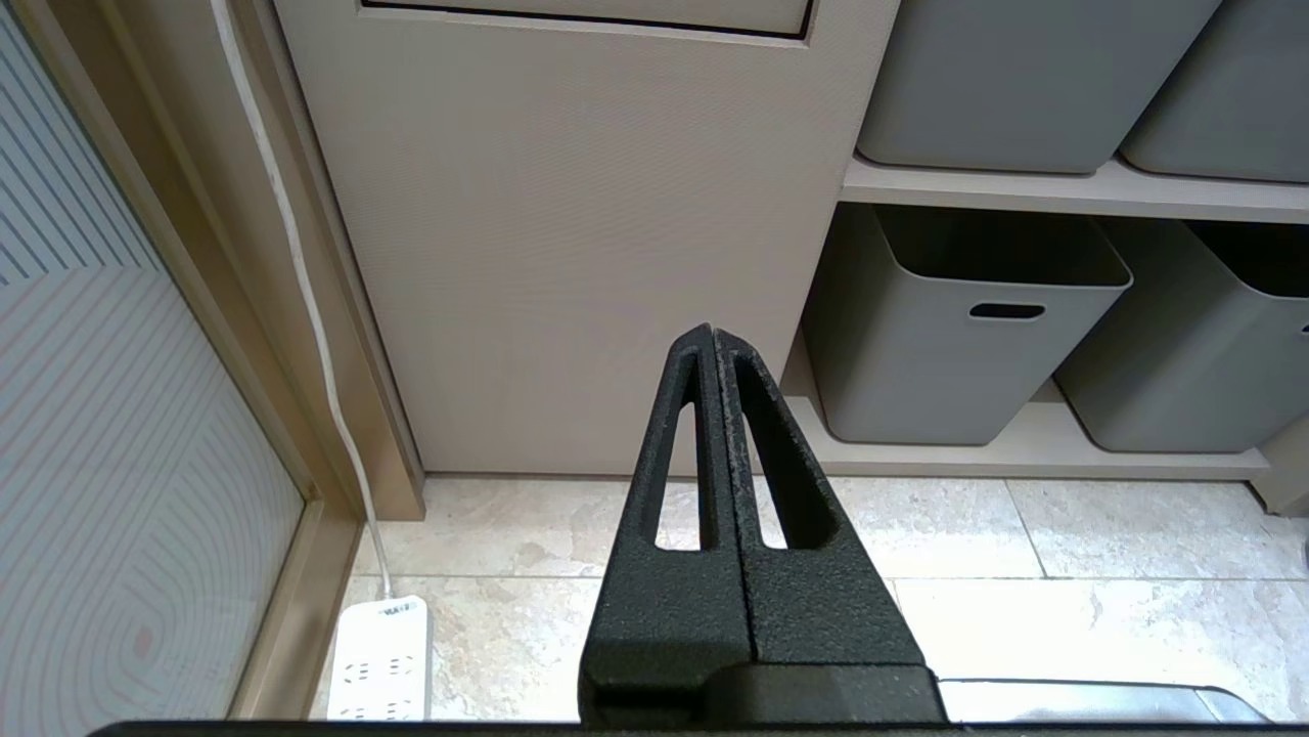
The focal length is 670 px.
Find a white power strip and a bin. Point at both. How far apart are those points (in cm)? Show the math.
White power strip: at (379, 692), depth ≈ 66.6 cm
Bin: at (961, 295), depth ≈ 66.6 cm
Offset across the image ≈ 70.7 cm
Depth offset = 66.6 - 66.6 = 0.0 cm
Total distance = √(offset across the image² + depth offset²) = √(70.7² + 0.0²) = 70.7 cm
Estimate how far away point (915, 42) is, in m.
0.490
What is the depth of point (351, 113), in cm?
47.7
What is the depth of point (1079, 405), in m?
0.926
